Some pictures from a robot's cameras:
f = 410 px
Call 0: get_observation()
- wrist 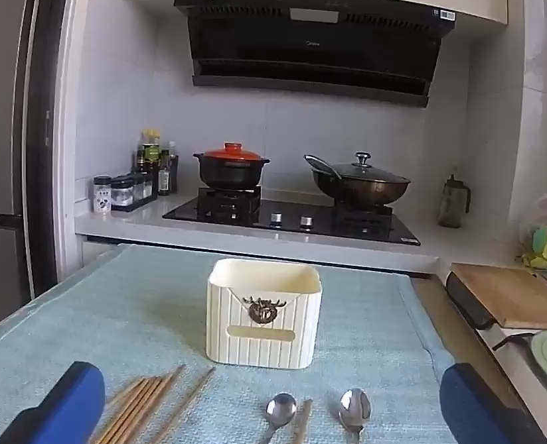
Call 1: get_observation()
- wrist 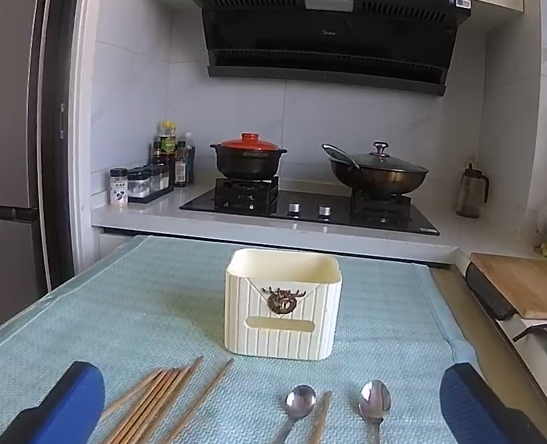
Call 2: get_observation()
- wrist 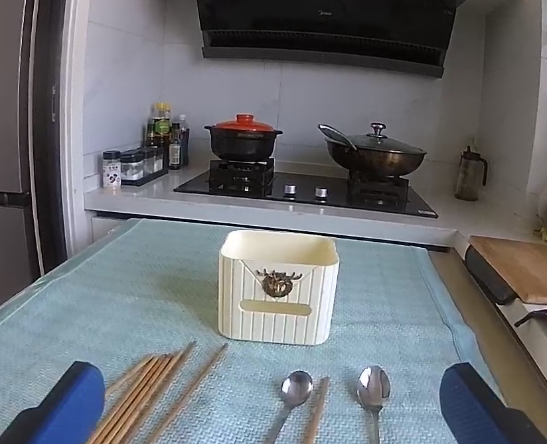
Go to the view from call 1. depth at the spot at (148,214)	111.1 centimetres
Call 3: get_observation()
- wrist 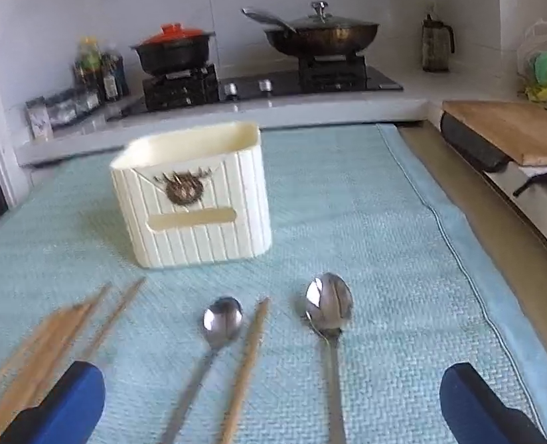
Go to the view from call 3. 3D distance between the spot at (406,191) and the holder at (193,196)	31.8 centimetres
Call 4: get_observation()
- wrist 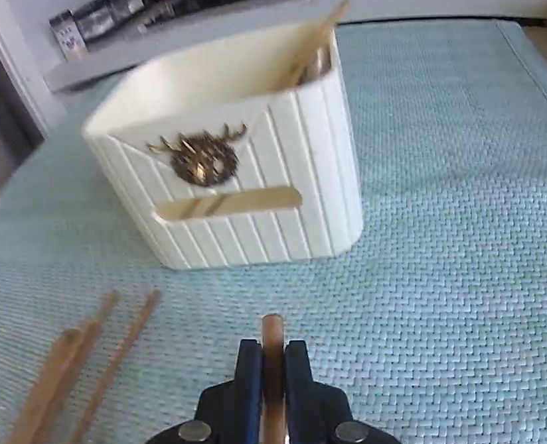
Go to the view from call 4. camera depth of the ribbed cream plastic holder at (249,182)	23.5 centimetres
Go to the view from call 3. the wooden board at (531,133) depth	51.6 centimetres
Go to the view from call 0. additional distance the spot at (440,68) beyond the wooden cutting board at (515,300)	75.7 centimetres
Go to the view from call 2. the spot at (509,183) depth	111.7 centimetres
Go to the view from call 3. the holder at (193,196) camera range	41.3 centimetres
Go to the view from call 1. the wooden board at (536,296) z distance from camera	63.5 centimetres
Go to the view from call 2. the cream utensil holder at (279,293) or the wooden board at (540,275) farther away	The wooden board
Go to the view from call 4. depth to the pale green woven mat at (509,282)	22.5 centimetres
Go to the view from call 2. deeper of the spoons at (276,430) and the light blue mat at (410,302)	The light blue mat
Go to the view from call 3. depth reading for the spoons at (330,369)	30.4 centimetres
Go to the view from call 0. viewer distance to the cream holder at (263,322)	56.2 centimetres
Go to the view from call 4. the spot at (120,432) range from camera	21.4 centimetres
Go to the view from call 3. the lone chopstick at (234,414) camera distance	27.0 centimetres
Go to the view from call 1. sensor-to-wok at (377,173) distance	115.9 centimetres
